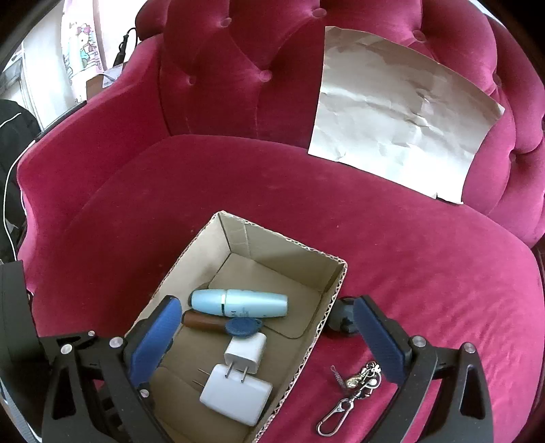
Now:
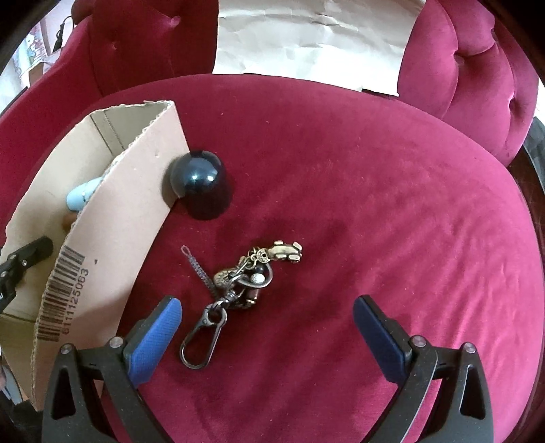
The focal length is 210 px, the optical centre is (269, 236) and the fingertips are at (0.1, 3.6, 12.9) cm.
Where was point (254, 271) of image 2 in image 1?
[371, 377]
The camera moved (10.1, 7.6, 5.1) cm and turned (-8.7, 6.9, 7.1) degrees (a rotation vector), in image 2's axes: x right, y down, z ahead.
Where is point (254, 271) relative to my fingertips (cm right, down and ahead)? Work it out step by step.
In image 1: (371, 377)
Lens distortion: too large to triangulate
Depth ≈ 12.6 cm
Right of the camera = (x − centre x) × depth / focal length = (254 − 269) × 12.6 / 210 = -0.9 cm
Down from the camera = (y − centre y) × depth / focal length = (271 − 236) × 12.6 / 210 = 2.1 cm
Offset = (right, down, depth) − fingertips = (-0.9, 2.1, 12.6) − (0.1, 3.6, 12.9) = (-1.0, -1.5, -0.3) cm
Between the fingers? maybe
